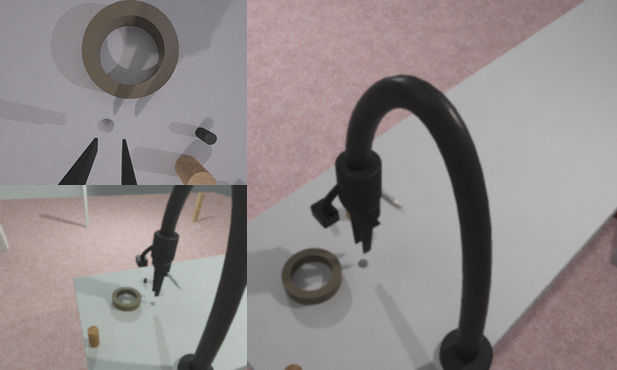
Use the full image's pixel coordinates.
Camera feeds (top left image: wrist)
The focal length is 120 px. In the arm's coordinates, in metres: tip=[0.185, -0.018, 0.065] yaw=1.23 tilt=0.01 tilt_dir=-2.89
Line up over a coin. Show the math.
Coin: pixel (106, 126)
Going straight down, the gripper lands at: (113, 130)
Gap right in the image ≈ -0.008 m
Gap up in the image ≈ 0.007 m
Image right, in the arm's axes = (cos(yaw), sin(yaw)) = (cos(1.23), sin(1.23)) = (0.334, 0.942)
Image up, in the arm's axes = (-sin(yaw), cos(yaw)) = (-0.942, 0.334)
Move = gap right × image right + gap up × image up = -0.008 × (0.334, 0.942) + 0.007 × (-0.942, 0.334) = (-0.009, -0.005) m
New position = tip + move = (0.185, -0.018) + (-0.009, -0.005) = (0.176, -0.023) m
Distance to move = √((-0.009)² + (-0.005)²) = 0.010 m
Lined up to begin with (within 0.02 m)? 0.010 < 0.02, so yes
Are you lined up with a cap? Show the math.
Cap: pixel (206, 136)
Going straight down, the gripper lands at: (113, 130)
Gap right in the image ≈ 0.112 m
Gap up in the image ≈ 0.006 m, after correcting for the viewing angle (in raw pixels, the point is below the landing spot)
Image right, in the arm's axes = (cos(yaw), sin(yaw)) = (cos(1.23), sin(1.23)) = (0.334, 0.942)
Image up, in the arm's axes = (-sin(yaw), cos(yaw)) = (-0.942, 0.334)
Move = gap right × image right + gap up × image up = 0.112 × (0.334, 0.942) + 0.006 × (-0.942, 0.334) = (0.032, 0.108) m
New position = tip + move = (0.185, -0.018) + (0.032, 0.108) = (0.217, 0.090) m
Distance to move = √(0.032² + 0.108²) = 0.113 m
Lined up (within 0.02 m)? 0.113 ≥ 0.02, so no
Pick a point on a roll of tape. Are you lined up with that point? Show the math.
Roll of tape: pixel (139, 19)
Going straight down, the gripper lands at: (113, 130)
Gap right in the image ≈ 0.027 m
Gap up in the image ≈ 0.137 m
Image right, in the arm's axes = (cos(yaw), sin(yaw)) = (cos(1.23), sin(1.23)) = (0.334, 0.942)
Image up, in the arm's axes = (-sin(yaw), cos(yaw)) = (-0.942, 0.334)
Move = gap right × image right + gap up × image up = 0.027 × (0.334, 0.942) + 0.137 × (-0.942, 0.334) = (-0.120, 0.071) m
New position = tip + move = (0.185, -0.018) + (-0.120, 0.071) = (0.065, 0.053) m
Distance to move = √((-0.120)² + 0.071²) = 0.139 m
Lined up (within 0.02 m)? 0.139 ≥ 0.02, so no
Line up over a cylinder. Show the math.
Cylinder: pixel (193, 171)
Going straight down, the gripper lands at: (113, 130)
Gap right in the image ≈ 0.094 m
Gap up in the image ≈ -0.031 m
Image right, in the arm's axes = (cos(yaw), sin(yaw)) = (cos(1.23), sin(1.23)) = (0.334, 0.942)
Image up, in the arm's axes = (-sin(yaw), cos(yaw)) = (-0.942, 0.334)
Move = gap right × image right + gap up × image up = 0.094 × (0.334, 0.942) + (-0.031) × (-0.942, 0.334) = (0.061, 0.078) m
New position = tip + move = (0.185, -0.018) + (0.061, 0.078) = (0.246, 0.060) m
Distance to move = √(0.061² + 0.078²) = 0.099 m
Lined up to begin with (within 0.02 m)? 0.099 ≥ 0.02, so no
